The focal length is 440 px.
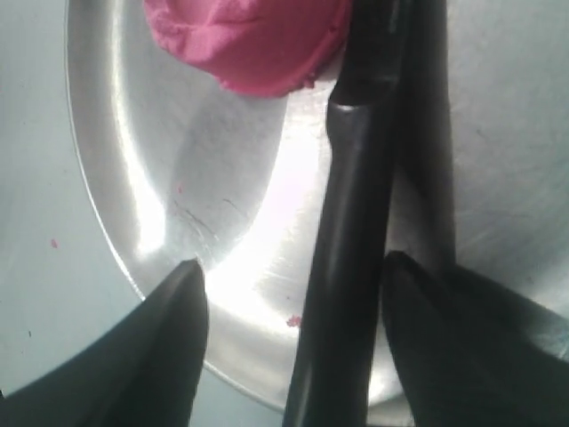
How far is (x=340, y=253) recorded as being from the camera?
0.096 meters

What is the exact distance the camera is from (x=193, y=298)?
10.3cm

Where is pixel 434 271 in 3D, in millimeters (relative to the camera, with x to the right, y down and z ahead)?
(38, 20, 111)

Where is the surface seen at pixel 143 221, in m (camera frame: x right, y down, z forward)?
(-0.057, 0.012, 0.181)

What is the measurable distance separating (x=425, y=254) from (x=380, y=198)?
0.027 metres

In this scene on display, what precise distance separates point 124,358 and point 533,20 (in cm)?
10.9

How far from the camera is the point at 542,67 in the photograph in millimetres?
98

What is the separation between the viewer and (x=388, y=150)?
0.317 feet

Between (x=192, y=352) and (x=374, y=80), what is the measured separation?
75 mm

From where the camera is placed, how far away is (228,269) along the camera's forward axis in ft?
0.507

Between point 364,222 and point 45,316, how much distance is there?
0.781 ft

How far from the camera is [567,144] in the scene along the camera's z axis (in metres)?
0.094

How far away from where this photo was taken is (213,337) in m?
0.152

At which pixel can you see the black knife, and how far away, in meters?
(351, 267), 0.095 meters

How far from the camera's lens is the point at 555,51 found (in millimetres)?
96

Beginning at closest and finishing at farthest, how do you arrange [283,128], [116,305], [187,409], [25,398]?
[25,398], [187,409], [283,128], [116,305]

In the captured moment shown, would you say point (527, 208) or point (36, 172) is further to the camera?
point (36, 172)

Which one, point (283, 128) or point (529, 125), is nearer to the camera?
point (529, 125)
